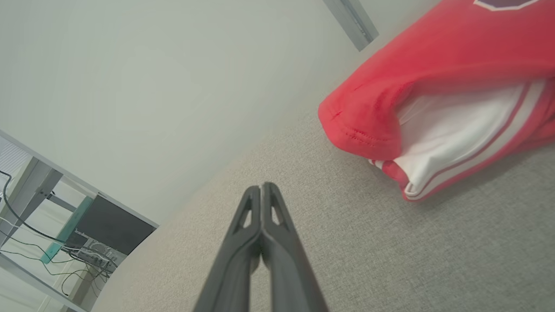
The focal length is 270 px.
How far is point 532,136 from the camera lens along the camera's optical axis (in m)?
0.169

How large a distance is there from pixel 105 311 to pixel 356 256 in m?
0.534

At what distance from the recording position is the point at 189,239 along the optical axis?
396mm

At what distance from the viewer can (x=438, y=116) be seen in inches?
7.17

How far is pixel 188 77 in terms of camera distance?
0.762m

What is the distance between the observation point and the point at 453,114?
0.576 ft

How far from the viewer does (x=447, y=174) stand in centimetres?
17.4

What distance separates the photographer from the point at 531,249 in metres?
0.144

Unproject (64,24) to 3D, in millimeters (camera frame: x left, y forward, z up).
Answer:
(525, 618, 325)

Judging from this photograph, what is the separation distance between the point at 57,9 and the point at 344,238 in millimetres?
808

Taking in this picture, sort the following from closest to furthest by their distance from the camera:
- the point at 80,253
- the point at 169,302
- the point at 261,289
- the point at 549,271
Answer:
the point at 549,271 → the point at 261,289 → the point at 169,302 → the point at 80,253

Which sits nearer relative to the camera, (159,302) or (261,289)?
(261,289)

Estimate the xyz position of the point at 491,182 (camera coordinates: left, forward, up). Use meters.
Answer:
(-0.141, 0.180, -0.018)

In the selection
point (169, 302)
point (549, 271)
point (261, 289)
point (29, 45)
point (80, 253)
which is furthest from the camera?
point (80, 253)

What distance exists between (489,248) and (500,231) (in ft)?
0.041

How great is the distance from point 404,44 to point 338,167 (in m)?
0.121

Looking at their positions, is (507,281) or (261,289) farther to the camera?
(261,289)

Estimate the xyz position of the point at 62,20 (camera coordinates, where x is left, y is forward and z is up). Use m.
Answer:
(0.525, 0.612, 0.333)

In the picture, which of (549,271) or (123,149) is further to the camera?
(123,149)

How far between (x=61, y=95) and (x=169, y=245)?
601 mm

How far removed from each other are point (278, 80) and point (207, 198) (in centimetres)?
48.4

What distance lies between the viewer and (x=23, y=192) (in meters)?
0.949

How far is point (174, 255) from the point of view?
15.69 inches
